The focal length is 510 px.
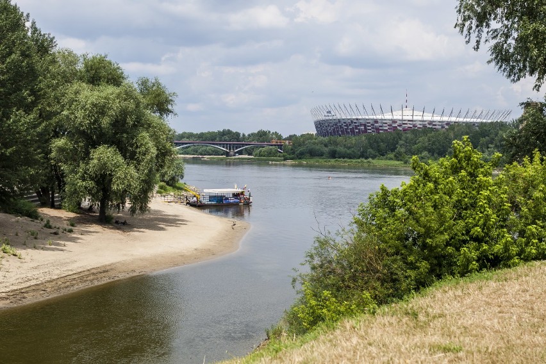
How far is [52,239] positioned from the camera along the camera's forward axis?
3675 cm

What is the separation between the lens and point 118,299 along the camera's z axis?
95.5ft

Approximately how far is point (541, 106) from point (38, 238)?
1307 inches

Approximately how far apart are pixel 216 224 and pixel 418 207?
35.8 metres

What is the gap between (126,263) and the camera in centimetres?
3566

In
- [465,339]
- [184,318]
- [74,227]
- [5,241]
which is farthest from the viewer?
[74,227]

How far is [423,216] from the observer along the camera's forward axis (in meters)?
21.8

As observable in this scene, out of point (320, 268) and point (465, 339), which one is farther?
point (320, 268)

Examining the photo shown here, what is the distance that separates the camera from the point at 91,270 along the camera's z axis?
32812 millimetres

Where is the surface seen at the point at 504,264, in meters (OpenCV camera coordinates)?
(9.69, 3.48, 21.42)

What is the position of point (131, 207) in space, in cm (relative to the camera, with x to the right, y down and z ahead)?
(-1263, 232, 4566)

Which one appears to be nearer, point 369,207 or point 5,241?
point 369,207

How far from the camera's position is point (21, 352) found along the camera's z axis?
21.5 metres

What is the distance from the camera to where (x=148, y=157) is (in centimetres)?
4406

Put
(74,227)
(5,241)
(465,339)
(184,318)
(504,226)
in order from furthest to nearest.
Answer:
(74,227) → (5,241) → (184,318) → (504,226) → (465,339)

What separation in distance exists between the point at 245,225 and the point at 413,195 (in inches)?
1422

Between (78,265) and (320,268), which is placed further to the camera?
(78,265)

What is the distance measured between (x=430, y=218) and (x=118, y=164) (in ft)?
95.0

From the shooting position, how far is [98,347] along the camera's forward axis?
22.3m

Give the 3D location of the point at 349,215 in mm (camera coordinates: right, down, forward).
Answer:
(9961, 4376, 66438)

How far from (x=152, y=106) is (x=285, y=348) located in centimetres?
4946

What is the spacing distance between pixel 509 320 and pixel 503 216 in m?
9.57

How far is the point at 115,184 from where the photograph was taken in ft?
137
